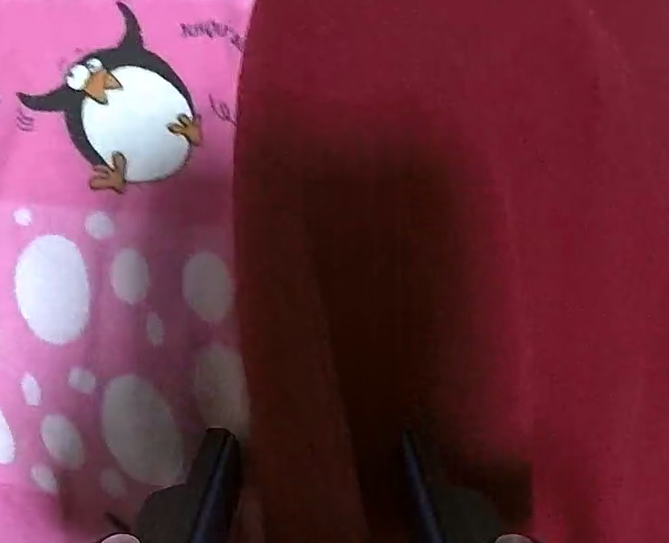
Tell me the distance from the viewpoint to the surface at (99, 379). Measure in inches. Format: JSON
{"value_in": 4.3}
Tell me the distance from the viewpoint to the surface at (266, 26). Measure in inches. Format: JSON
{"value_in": 5.4}
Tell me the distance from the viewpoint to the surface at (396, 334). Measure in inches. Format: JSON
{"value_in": 4.8}
